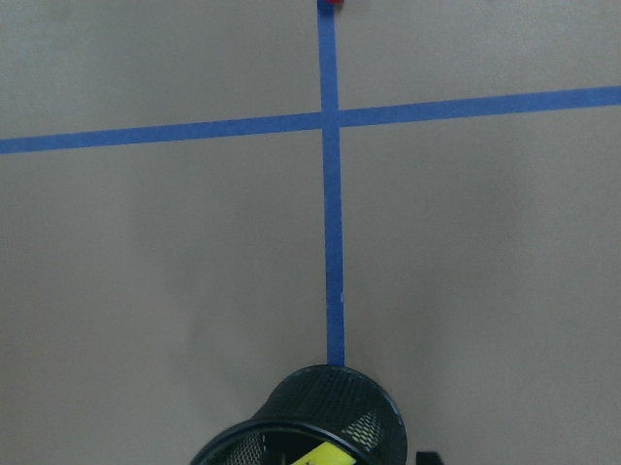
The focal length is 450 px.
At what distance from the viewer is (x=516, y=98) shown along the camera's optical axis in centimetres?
24.1

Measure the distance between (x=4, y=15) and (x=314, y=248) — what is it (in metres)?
0.275

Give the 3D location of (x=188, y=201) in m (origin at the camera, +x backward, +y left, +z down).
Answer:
(-0.276, 0.075, -0.018)

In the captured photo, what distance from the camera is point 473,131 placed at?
0.245m

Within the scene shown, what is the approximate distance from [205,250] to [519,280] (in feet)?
0.586

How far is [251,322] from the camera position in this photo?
264 mm

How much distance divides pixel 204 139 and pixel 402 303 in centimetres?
15.4

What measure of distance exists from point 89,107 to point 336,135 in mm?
165

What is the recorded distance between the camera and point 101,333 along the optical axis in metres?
0.283

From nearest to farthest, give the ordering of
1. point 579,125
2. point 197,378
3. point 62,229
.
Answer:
point 579,125, point 197,378, point 62,229

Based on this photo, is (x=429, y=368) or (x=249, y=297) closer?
(x=429, y=368)

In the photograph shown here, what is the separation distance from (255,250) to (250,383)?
0.078m

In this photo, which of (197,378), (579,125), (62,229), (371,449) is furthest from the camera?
(62,229)

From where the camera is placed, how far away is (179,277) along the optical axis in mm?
275

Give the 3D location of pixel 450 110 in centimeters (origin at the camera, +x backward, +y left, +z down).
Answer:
(-24.8, -7.7, -6.7)

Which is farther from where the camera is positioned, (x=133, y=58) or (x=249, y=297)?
(x=133, y=58)

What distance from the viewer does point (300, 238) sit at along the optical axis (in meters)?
0.261

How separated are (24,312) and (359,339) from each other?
0.725 feet

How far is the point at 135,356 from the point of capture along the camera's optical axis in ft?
0.912

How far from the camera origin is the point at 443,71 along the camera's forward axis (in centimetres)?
25.0

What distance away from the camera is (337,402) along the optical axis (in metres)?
0.215

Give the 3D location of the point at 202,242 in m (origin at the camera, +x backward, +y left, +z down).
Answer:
(-0.273, 0.066, 0.007)

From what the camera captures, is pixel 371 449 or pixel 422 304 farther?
pixel 422 304
